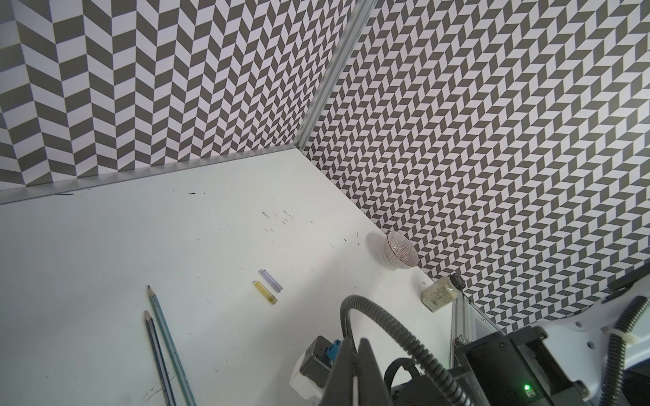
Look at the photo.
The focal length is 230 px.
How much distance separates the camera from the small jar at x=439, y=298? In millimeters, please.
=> 606
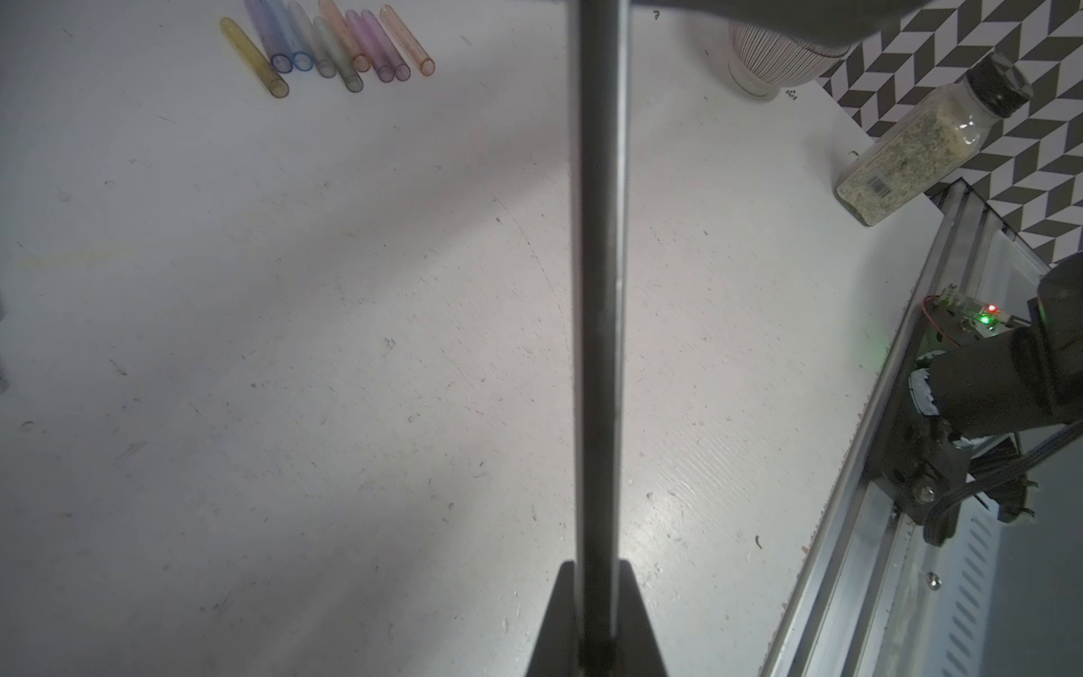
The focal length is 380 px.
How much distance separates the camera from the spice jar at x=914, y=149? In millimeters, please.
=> 307
